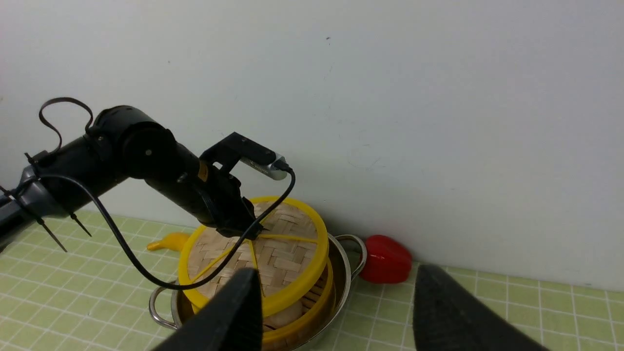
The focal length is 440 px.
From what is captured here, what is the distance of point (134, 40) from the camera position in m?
0.689

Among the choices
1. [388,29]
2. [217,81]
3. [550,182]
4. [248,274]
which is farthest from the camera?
[217,81]

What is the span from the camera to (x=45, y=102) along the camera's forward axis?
81.6 cm

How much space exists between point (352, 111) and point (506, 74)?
0.685 feet

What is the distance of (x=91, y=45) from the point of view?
0.721 metres

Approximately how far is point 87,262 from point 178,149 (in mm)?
573

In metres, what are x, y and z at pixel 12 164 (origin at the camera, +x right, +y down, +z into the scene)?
(-0.688, -0.044, 0.990)

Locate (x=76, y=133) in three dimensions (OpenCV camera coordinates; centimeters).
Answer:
(-47.6, -9.8, 86.3)

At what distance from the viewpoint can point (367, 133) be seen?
0.658 m

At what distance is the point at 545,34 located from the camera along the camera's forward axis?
0.508 meters

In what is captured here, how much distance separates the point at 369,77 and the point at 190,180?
0.284m

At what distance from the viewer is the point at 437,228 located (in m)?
0.724

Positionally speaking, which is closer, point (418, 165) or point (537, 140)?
point (537, 140)

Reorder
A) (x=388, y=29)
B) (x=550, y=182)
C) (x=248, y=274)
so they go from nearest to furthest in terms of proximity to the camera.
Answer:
(x=248, y=274)
(x=388, y=29)
(x=550, y=182)

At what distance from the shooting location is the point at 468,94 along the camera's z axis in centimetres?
57.7

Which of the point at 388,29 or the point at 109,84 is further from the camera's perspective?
the point at 109,84

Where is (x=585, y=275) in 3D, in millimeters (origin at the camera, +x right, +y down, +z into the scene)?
(409, 142, 687)

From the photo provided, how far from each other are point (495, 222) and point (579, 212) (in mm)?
112

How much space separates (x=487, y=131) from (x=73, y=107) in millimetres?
722

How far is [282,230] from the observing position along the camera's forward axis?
2.160ft

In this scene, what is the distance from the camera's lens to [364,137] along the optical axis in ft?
2.178

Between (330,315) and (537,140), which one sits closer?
(537,140)

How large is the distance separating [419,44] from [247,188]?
40.0 cm
